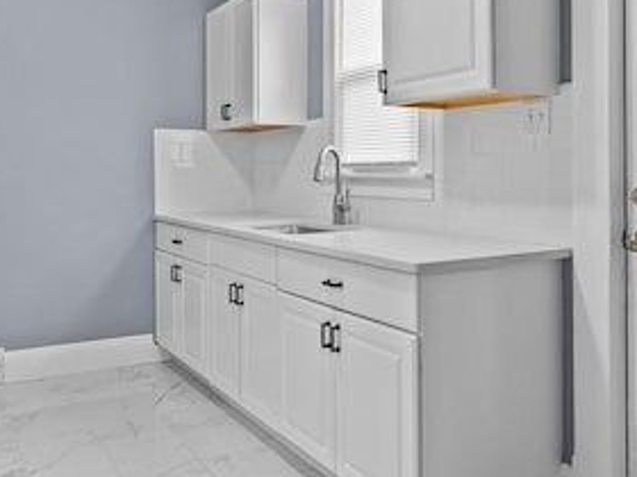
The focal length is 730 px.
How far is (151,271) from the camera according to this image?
4432mm

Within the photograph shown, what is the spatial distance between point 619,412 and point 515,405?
12.6 inches

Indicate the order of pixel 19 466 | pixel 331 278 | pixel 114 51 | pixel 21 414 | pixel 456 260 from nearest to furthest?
pixel 456 260, pixel 331 278, pixel 19 466, pixel 21 414, pixel 114 51

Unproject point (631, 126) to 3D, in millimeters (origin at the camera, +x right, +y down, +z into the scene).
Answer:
(958, -346, 2177)

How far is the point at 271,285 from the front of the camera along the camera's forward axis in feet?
9.51

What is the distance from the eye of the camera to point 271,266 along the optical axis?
2890mm

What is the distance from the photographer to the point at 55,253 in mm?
4159

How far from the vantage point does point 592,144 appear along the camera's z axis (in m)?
2.21

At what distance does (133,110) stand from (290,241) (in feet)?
6.67

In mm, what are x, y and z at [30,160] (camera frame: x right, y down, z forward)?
(-1570, -440, 4070)

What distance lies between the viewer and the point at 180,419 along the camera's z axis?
3415mm

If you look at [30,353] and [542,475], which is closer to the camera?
[542,475]

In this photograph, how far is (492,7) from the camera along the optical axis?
2157mm

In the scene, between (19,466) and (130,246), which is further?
(130,246)

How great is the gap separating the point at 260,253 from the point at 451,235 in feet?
2.51

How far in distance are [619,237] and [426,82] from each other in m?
0.79

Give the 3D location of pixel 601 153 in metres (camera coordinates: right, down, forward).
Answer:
(0.87, -0.26, 2.19)

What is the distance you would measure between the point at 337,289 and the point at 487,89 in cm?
81

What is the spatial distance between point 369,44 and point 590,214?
150 centimetres

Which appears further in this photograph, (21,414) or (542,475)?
(21,414)

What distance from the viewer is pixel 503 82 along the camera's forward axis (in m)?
2.20

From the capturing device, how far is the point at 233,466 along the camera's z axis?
2.86 m

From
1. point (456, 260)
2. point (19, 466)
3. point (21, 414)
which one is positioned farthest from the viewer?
point (21, 414)
